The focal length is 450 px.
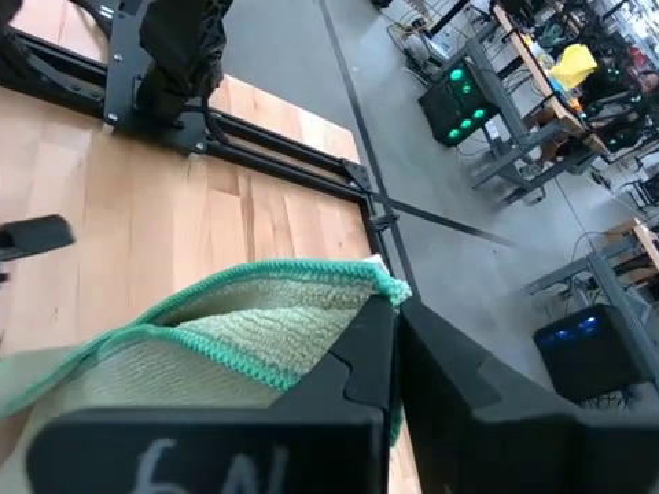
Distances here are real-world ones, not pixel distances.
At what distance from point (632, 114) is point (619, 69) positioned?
389 millimetres

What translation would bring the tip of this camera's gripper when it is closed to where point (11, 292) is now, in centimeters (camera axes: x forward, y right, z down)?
(28.0, -28.6, 2.1)

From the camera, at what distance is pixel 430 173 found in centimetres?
324.2

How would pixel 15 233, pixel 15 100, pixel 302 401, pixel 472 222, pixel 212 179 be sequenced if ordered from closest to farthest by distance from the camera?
pixel 302 401
pixel 15 233
pixel 15 100
pixel 212 179
pixel 472 222

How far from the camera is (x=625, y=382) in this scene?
2.525 meters

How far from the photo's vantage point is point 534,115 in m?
3.288

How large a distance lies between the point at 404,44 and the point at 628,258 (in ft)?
8.802

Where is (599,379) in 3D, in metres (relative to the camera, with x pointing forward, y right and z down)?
(2.634, 1.633, 0.802)

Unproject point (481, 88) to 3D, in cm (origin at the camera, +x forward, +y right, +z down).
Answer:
(331.3, 114.4, -119.4)

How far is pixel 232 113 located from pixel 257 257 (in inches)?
10.15

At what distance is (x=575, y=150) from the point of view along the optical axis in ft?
11.274

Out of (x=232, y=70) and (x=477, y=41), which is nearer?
(x=232, y=70)

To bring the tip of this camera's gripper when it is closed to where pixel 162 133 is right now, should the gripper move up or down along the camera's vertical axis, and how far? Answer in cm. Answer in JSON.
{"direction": "up", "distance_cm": 15.9}

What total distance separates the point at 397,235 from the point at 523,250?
5.205 ft

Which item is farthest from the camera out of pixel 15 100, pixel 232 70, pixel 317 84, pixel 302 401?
pixel 317 84

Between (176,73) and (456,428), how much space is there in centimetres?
51.5

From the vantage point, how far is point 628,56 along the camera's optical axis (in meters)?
3.461

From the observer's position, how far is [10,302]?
0.386 meters

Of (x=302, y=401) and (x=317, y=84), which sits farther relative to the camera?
(x=317, y=84)

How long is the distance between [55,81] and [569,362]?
3.065 metres

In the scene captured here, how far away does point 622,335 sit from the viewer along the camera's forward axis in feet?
8.452

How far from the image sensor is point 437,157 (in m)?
3.450

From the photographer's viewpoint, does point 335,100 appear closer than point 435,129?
Yes

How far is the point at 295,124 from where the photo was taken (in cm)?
80.3

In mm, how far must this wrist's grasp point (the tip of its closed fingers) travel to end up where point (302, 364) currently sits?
24

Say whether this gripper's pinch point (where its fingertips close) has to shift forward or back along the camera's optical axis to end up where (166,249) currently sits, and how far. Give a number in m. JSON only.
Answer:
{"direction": "forward", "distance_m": 0.399}

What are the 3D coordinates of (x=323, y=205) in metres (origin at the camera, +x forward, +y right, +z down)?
(0.734, -0.009, -0.069)
